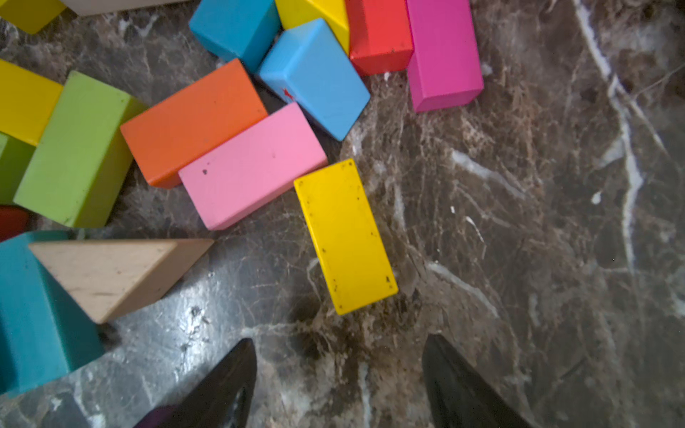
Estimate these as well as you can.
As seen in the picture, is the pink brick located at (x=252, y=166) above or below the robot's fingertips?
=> above
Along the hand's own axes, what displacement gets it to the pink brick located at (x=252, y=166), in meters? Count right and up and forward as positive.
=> [-0.040, 0.057, 0.040]
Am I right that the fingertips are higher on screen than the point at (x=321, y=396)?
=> yes
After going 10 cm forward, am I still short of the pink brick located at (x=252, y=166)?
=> no
